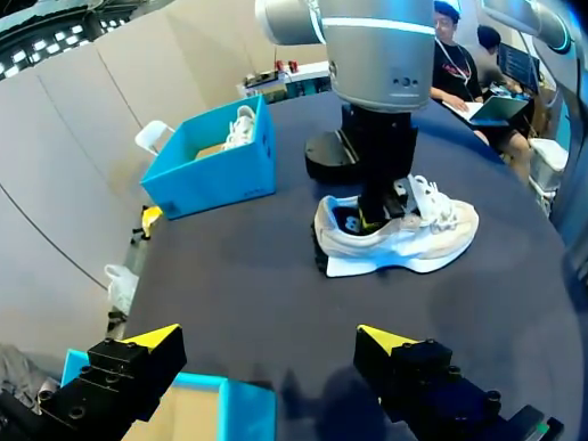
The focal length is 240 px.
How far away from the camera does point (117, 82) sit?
1.61 metres

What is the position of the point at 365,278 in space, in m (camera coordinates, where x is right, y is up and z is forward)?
(0.113, -0.089, 0.360)

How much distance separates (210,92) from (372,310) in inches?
109.31

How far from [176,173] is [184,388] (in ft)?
1.41

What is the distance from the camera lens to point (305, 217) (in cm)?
47.8

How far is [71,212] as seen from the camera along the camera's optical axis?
3.602 feet

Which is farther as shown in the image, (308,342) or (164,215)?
(164,215)

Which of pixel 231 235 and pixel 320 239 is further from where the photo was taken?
pixel 231 235

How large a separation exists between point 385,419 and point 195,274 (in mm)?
419

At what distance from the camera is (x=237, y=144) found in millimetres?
578

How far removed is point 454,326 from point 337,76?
1.130ft

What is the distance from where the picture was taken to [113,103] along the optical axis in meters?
1.62

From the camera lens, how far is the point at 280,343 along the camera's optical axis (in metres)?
0.32

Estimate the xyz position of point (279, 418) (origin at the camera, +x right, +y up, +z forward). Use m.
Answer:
(-0.012, -0.260, 0.238)

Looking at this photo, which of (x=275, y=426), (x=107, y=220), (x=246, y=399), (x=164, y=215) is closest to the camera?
(x=246, y=399)

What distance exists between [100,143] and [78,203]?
637 millimetres

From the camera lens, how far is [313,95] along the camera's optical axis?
98.2cm

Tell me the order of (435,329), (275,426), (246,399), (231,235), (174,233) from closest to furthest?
(246,399) < (275,426) < (435,329) < (231,235) < (174,233)

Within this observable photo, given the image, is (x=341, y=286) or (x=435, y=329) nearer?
(x=435, y=329)

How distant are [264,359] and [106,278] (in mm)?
1654

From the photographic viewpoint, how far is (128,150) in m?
1.85

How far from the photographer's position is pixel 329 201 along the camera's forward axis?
12.95 inches

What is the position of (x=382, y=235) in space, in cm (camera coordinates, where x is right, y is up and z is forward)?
(11.6, -1.8, 30.1)
